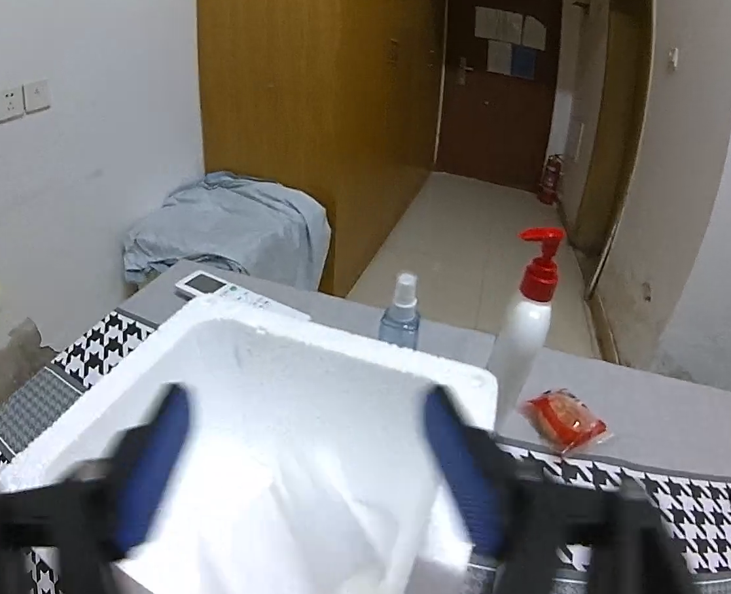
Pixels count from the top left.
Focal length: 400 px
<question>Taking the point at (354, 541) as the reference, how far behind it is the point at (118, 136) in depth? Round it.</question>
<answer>about 31 inches</answer>
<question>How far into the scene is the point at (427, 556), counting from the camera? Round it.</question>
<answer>about 5 inches</answer>
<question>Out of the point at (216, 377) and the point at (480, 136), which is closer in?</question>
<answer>the point at (216, 377)</answer>
